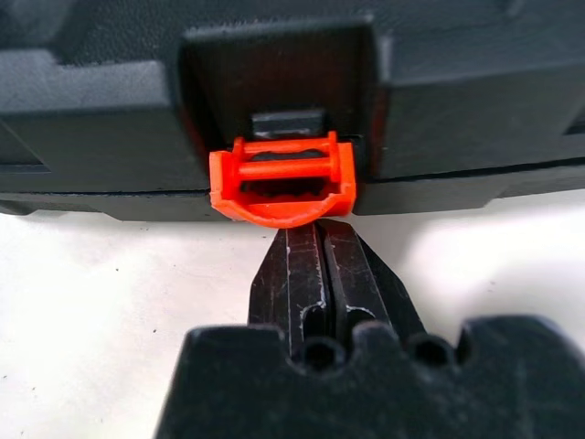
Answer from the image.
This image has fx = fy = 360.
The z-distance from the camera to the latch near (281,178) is 8 centimeters.
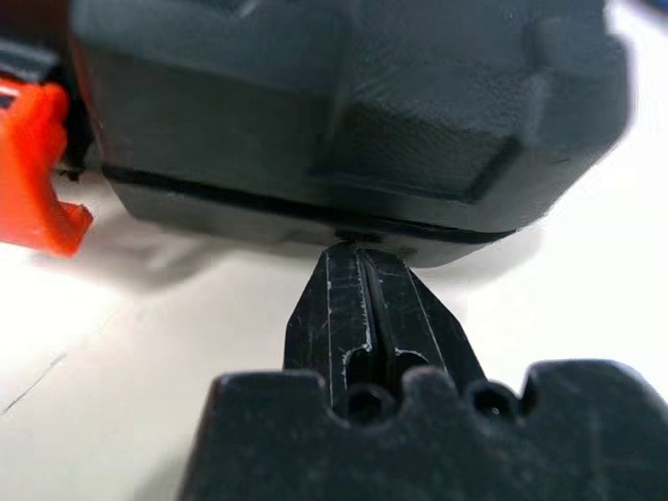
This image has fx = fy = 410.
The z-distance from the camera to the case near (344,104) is 6 centimeters.
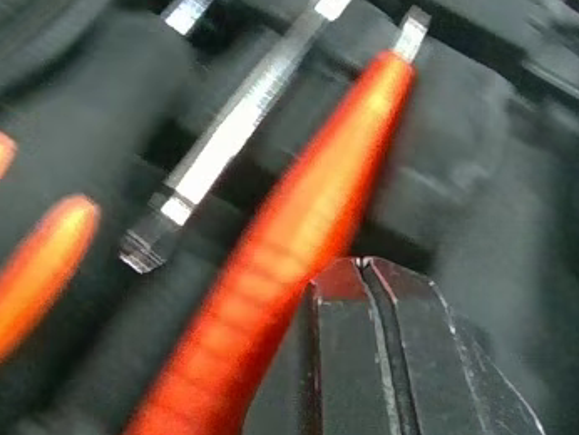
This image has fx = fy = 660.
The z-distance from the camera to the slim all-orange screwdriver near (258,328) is 10 centimeters.
